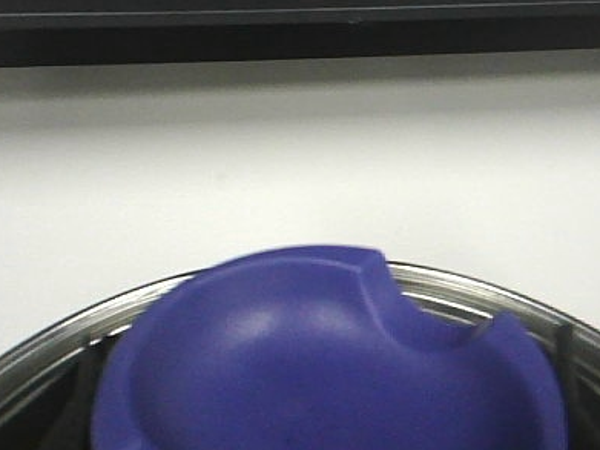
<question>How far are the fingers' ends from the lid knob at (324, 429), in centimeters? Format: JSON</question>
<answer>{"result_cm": 1.3}</answer>
